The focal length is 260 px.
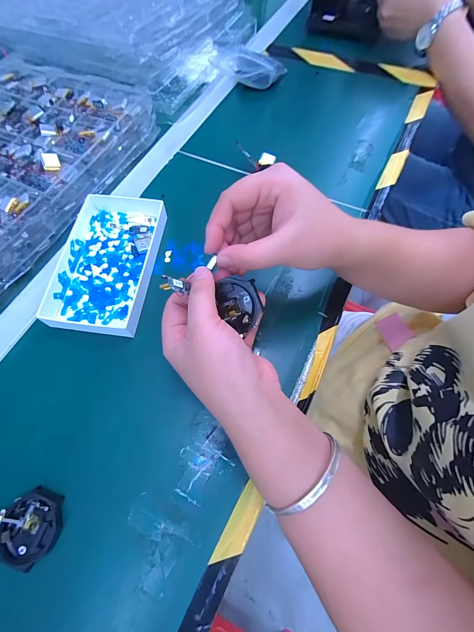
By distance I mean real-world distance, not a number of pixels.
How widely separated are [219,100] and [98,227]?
0.320m

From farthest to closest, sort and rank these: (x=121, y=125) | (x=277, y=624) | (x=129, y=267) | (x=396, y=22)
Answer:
(x=277, y=624)
(x=396, y=22)
(x=121, y=125)
(x=129, y=267)

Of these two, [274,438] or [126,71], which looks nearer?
[274,438]

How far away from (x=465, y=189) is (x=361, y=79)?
12.18 inches

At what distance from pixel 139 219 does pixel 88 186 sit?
0.281 ft

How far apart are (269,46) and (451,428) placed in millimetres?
690

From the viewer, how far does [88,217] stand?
337mm

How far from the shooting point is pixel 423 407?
0.720 ft

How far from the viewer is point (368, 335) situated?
1.348 ft

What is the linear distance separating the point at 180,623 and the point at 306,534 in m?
0.137

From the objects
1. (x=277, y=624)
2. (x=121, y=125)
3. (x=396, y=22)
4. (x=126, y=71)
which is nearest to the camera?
(x=121, y=125)

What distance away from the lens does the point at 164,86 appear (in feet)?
1.483

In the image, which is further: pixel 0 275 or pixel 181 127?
pixel 181 127

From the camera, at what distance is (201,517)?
0.680 ft

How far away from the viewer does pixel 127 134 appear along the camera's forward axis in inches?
14.86

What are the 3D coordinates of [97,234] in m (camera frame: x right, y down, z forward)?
(-0.179, -0.101, 0.331)

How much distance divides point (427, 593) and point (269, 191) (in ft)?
0.800

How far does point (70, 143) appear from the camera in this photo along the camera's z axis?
352 millimetres

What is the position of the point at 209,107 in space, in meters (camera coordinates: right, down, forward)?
(-0.049, -0.342, 0.466)

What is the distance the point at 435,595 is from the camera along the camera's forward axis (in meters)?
0.128

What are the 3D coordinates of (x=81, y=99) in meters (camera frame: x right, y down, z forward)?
(-0.235, -0.319, 0.402)

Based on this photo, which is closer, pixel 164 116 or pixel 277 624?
pixel 164 116

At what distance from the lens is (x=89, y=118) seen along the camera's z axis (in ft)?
1.229
